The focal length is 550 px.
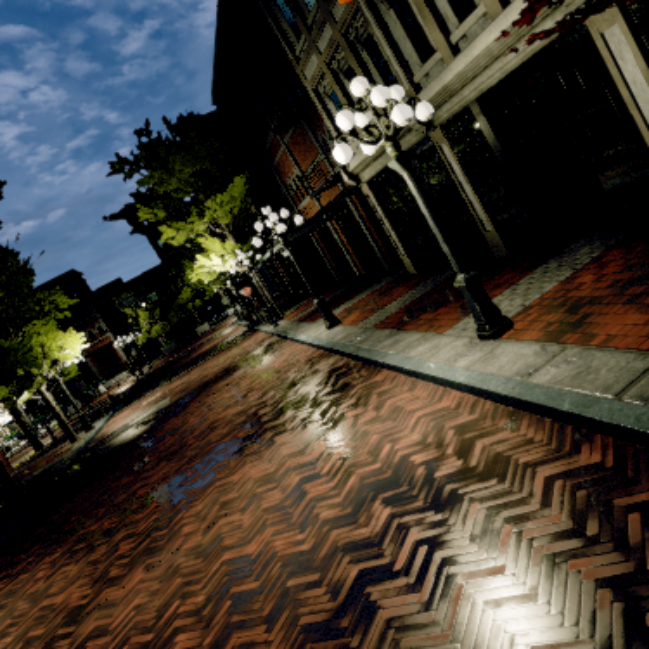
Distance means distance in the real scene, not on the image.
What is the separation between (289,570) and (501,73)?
739 centimetres

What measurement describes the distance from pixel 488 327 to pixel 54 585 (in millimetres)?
6988

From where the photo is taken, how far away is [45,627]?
288 inches

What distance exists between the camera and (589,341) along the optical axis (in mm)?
5320

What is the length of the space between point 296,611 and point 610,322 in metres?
3.90

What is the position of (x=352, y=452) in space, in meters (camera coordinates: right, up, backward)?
(0.35, -1.47, -6.68)

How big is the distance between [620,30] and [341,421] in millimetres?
6179

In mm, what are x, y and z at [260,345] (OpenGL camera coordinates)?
(-2375, -716, -21977)

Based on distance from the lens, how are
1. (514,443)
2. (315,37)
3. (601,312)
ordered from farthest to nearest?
(315,37)
(601,312)
(514,443)

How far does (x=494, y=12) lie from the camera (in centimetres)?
750

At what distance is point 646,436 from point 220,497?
229 inches

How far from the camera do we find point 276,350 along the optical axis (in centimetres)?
1823

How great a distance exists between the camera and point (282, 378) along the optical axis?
13.3 m

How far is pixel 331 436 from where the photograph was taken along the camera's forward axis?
7.60m

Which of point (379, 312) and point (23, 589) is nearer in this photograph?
point (23, 589)

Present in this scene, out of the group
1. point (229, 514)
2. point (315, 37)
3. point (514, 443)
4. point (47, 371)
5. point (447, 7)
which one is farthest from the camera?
point (47, 371)

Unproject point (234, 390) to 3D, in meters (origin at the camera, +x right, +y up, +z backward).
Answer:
(-2.34, -1.69, -15.53)

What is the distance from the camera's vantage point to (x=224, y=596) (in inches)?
212

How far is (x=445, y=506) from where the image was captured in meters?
4.51

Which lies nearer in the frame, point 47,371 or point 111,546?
point 111,546

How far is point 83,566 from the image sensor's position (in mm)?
8662

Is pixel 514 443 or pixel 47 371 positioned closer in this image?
pixel 514 443

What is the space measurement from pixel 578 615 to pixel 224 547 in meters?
4.28
